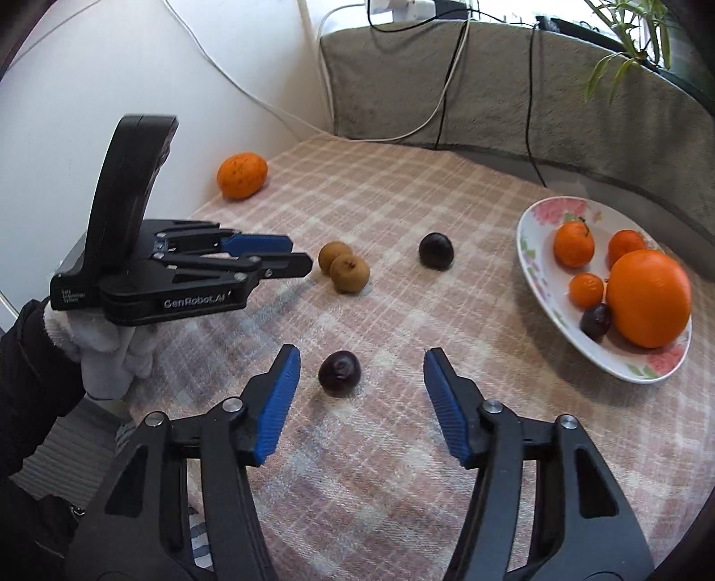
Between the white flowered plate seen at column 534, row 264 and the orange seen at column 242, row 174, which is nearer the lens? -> the white flowered plate
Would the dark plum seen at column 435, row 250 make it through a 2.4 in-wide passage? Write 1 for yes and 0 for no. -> 1
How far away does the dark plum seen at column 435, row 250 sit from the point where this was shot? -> 19.6 cm
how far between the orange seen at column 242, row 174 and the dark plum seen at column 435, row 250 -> 26.4 cm
